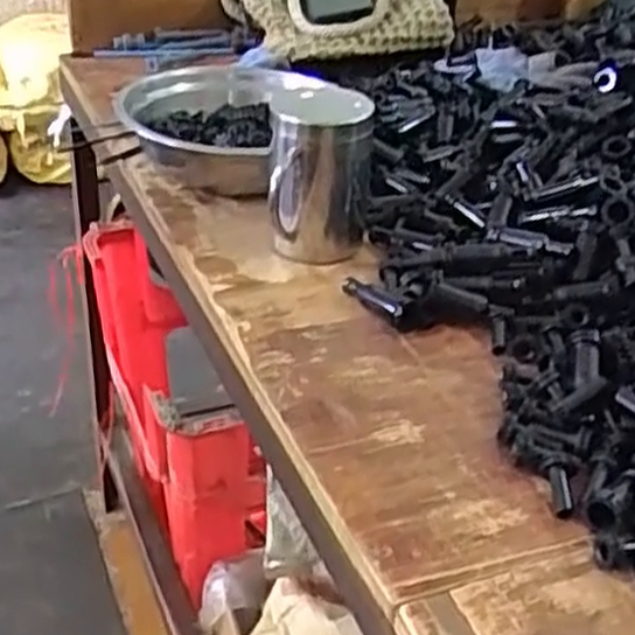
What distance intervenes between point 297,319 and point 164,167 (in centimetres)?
24.7

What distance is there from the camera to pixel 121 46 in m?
1.108

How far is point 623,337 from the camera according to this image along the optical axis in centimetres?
58.8

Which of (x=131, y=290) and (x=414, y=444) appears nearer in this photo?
(x=414, y=444)

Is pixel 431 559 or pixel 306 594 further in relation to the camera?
pixel 306 594

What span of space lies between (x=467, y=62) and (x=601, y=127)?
9.42 inches

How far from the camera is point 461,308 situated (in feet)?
2.138

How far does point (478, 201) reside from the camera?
0.763 m

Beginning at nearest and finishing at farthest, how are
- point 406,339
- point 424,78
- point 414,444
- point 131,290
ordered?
point 414,444 < point 406,339 < point 424,78 < point 131,290

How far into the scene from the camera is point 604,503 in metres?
0.494

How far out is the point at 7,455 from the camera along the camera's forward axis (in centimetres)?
153.7

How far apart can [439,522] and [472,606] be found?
2.19 inches

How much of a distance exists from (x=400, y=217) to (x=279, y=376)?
23.1cm

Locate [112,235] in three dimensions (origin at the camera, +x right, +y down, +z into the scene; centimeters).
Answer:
(-25.9, -10.4, 114.6)

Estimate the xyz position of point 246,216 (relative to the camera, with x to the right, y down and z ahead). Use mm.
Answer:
(-61, -87, 786)

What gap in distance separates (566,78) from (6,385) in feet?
3.919

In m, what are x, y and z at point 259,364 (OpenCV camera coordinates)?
(-0.038, 0.031, 0.599)

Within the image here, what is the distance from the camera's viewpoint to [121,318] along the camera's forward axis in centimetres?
122.7

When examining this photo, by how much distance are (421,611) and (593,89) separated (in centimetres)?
63.0

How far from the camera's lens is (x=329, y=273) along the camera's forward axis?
704 mm

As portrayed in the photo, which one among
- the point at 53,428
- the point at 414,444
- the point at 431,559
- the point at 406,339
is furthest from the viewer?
the point at 53,428

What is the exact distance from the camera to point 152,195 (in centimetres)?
80.2

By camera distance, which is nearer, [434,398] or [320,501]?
[320,501]
